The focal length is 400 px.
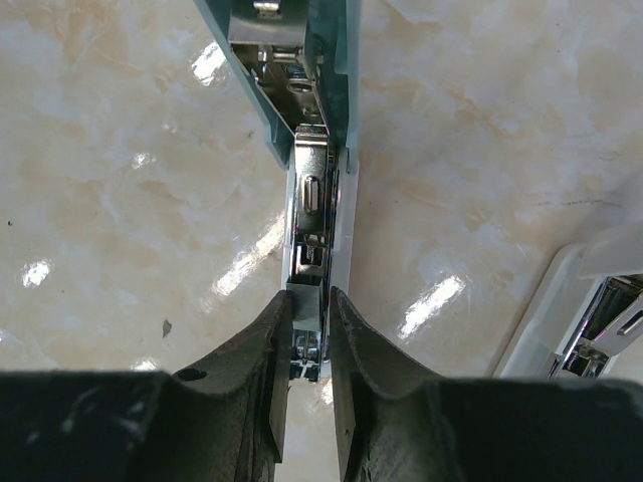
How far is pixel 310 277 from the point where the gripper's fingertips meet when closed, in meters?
0.008

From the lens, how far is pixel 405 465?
5.0 cm

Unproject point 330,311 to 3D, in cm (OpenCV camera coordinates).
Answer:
(0.3, 2.5, 14.9)

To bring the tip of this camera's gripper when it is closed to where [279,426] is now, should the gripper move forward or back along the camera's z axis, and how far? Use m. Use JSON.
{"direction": "back", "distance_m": 0.041}

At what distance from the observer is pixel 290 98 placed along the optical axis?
10.0 cm

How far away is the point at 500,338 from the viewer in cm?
17.6

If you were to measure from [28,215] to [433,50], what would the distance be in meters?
0.20

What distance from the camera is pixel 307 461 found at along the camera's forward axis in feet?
0.65

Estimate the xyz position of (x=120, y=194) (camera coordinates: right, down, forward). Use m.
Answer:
(-0.095, -0.024, 0.184)

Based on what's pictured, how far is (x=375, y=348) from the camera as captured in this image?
90mm

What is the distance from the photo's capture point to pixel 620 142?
0.16 m

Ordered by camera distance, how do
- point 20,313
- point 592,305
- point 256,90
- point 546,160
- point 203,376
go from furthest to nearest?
point 20,313 → point 546,160 → point 592,305 → point 256,90 → point 203,376

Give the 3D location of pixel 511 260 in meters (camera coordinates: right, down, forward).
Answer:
(0.083, 0.007, 0.170)

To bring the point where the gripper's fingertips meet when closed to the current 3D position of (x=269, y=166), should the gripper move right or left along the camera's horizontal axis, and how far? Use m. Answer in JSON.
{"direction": "left", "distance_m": 0.019}

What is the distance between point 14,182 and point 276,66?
0.17 metres

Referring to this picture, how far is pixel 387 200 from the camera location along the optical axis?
6.74 inches

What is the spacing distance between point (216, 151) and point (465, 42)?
114 millimetres

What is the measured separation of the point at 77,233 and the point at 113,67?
79 mm

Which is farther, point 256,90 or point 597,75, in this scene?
point 597,75

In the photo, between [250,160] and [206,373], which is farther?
[250,160]

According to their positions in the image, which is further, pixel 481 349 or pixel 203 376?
pixel 481 349

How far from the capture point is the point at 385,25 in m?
0.16

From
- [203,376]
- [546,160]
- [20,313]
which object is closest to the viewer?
[203,376]

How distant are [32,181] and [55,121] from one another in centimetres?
3.2

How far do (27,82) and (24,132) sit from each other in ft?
0.07

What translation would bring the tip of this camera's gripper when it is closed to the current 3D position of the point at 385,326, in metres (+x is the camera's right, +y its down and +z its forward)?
(0.033, 0.018, 0.032)

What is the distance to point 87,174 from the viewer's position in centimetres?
18.4
